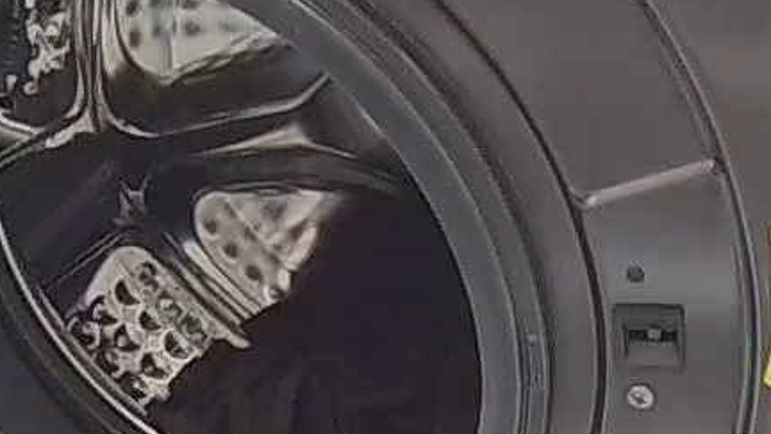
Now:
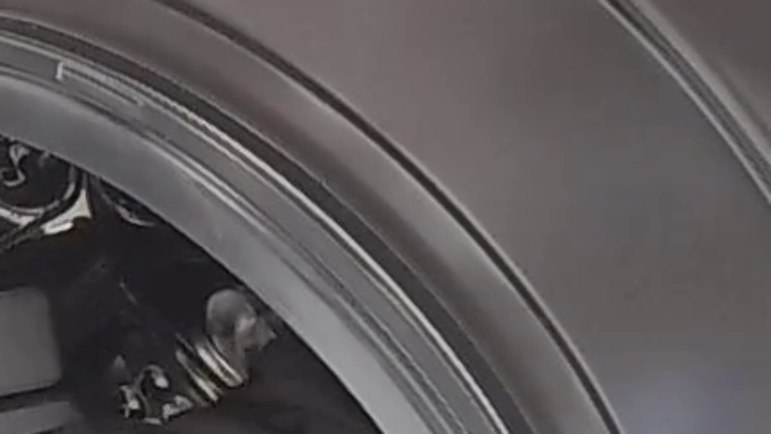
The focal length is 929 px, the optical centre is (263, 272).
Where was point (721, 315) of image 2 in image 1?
[601, 54]
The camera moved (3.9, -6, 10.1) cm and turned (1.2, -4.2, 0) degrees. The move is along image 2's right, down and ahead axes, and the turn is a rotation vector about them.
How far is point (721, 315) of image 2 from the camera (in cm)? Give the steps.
Same point in image 1: (601, 54)
Lens distortion: too large to triangulate
Depth by eye ≈ 13.1 cm
